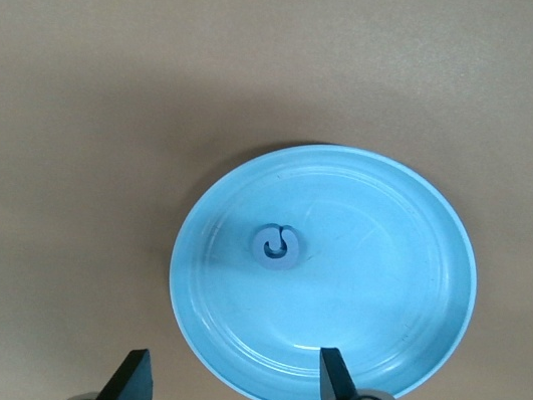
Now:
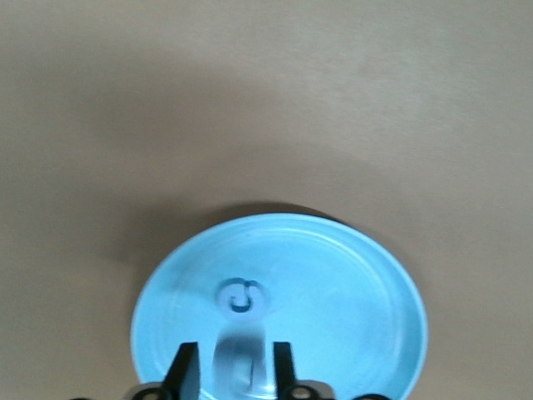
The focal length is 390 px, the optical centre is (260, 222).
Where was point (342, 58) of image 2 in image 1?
out of view
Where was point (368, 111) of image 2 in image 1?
[399, 34]
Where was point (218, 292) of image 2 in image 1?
[252, 238]
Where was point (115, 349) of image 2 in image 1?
[156, 303]
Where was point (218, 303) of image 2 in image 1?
[252, 249]
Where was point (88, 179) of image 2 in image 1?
[123, 129]
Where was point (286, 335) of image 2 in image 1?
[325, 283]
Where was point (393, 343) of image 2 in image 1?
[441, 288]
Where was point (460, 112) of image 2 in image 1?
[501, 25]
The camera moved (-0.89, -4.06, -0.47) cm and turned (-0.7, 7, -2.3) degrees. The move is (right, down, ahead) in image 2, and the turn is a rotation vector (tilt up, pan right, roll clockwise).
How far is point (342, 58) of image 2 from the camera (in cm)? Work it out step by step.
Match in image 1: out of view, so can't triangulate
Depth ≈ 22.1 cm
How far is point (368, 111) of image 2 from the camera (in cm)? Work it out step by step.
Match in image 1: (399, 34)
Lens distortion: small
Without the rotation = (399, 34) rotated by (0.7, -7, 2.3) degrees = (355, 40)
Shift in y = 40 − 111 = -71 px
Pixels from centre = 40 − 222 = -182 px
Depth = (focal length × move down − pixels from centre × move ahead) ÷ shift = (390 × (-4.06) − (-182) × (-0.47)) ÷ (-71) = (-1583.4 − 85.54) ÷ (-71) = -1668.94 ÷ (-71) = 23.5 cm
